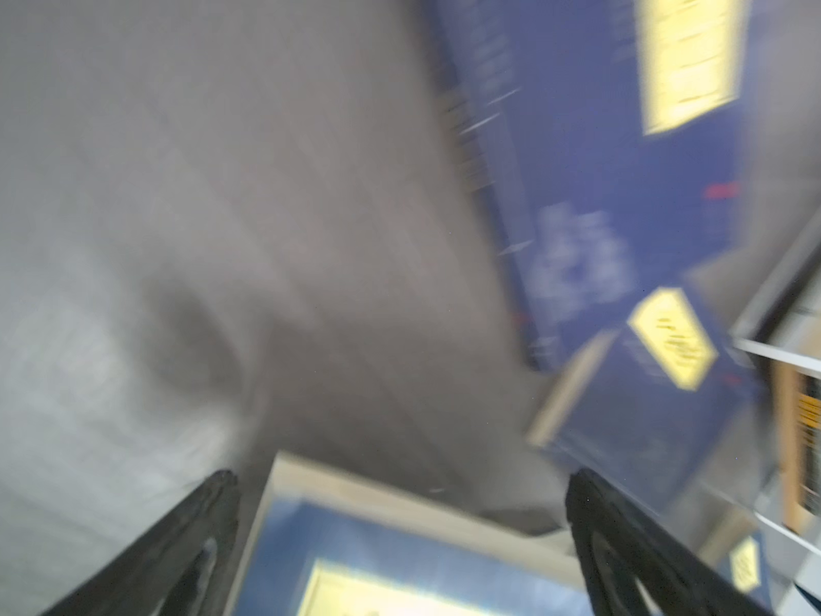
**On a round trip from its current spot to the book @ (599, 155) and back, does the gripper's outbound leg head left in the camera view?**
No.

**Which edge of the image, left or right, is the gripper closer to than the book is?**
Left.

